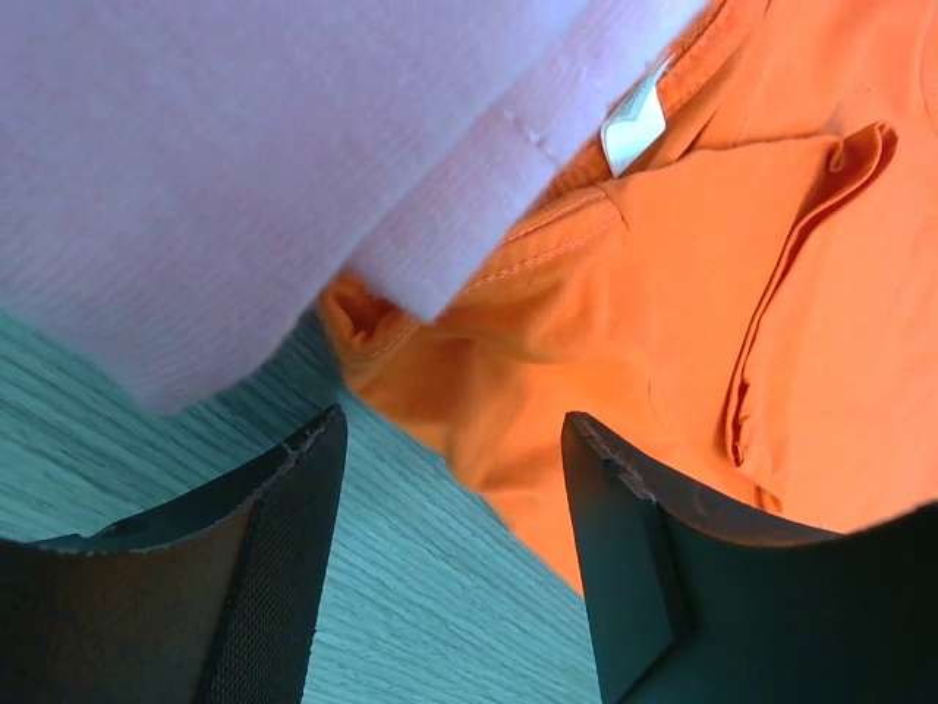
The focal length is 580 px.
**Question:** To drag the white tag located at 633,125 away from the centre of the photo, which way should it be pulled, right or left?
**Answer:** Right.

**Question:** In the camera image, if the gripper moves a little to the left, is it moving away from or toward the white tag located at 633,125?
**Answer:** Away from.

